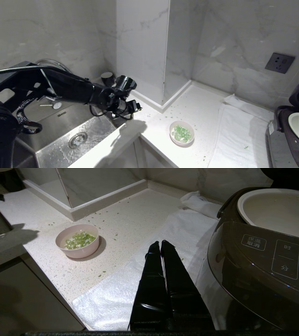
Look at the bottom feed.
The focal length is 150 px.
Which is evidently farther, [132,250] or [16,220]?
[16,220]

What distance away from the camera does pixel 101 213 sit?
61.1 cm

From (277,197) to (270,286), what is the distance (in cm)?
30.6

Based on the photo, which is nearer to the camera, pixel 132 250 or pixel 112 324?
pixel 112 324

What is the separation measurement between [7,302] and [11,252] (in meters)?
0.22

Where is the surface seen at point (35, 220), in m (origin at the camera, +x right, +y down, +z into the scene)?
(-0.440, -0.124, 0.578)

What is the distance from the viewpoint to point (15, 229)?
543mm

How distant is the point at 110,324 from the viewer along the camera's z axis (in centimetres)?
29.3

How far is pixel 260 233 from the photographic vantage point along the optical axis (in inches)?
6.51

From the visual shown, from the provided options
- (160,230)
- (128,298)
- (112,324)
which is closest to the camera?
(112,324)

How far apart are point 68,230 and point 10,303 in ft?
1.28

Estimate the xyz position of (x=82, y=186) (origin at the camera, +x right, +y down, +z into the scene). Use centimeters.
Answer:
(-24.7, -24.3, 54.8)

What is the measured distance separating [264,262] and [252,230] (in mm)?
45

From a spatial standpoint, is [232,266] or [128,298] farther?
[128,298]

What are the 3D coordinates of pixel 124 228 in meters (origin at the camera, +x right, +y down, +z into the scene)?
(-0.090, -0.087, 0.535)

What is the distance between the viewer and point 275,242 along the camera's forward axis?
15.5 centimetres

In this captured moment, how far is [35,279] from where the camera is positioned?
0.60m

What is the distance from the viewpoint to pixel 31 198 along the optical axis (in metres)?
0.71

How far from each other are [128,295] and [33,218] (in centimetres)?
53.2

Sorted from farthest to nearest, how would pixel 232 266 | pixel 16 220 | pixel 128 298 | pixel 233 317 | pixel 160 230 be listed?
pixel 16 220
pixel 160 230
pixel 128 298
pixel 233 317
pixel 232 266

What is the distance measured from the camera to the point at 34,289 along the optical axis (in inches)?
24.12

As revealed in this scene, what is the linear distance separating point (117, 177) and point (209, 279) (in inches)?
24.20

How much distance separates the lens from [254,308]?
0.490 ft
